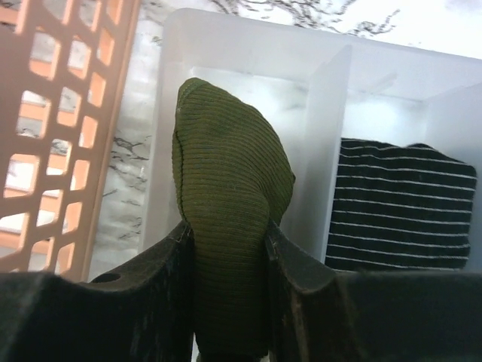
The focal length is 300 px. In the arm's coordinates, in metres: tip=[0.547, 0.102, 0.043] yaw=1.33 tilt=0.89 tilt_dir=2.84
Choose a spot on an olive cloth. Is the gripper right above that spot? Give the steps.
Olive cloth: pixel (235, 177)
Spot straight below the gripper: (231, 221)
Offset right in the image: about 0.000 m
Offset up in the image: about 0.021 m
Image right, in the arm's axes = (cos(yaw), sin(yaw)) = (cos(1.33), sin(1.33)) = (0.238, 0.971)
Image up, in the arm's axes = (-sin(yaw), cos(yaw)) = (-0.971, 0.238)
Move = offset right * image right + offset up * image up = 0.000 * (0.238, 0.971) + 0.021 * (-0.971, 0.238) = (-0.020, 0.005) m
New position = tip + move = (0.547, 0.102) + (-0.020, 0.005) = (0.527, 0.107) m
Distance to move = sqrt((-0.020)^2 + 0.005^2) = 0.021 m
Lined up (within 0.02 m)? 0.021 >= 0.02, so no
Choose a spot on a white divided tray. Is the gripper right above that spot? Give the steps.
White divided tray: pixel (324, 87)
Spot straight below the gripper: (231, 221)
Offset right in the image: about 0.046 m
Offset up in the image: about 0.066 m
Image right, in the arm's axes = (cos(yaw), sin(yaw)) = (cos(1.33), sin(1.33)) = (0.238, 0.971)
Image up, in the arm's axes = (-sin(yaw), cos(yaw)) = (-0.971, 0.238)
Move = offset right * image right + offset up * image up = 0.046 * (0.238, 0.971) + 0.066 * (-0.971, 0.238) = (-0.053, 0.060) m
New position = tip + move = (0.547, 0.102) + (-0.053, 0.060) = (0.494, 0.162) m
Distance to move = sqrt((-0.053)^2 + 0.060^2) = 0.080 m
Lined up (within 0.02 m)? 0.080 >= 0.02, so no
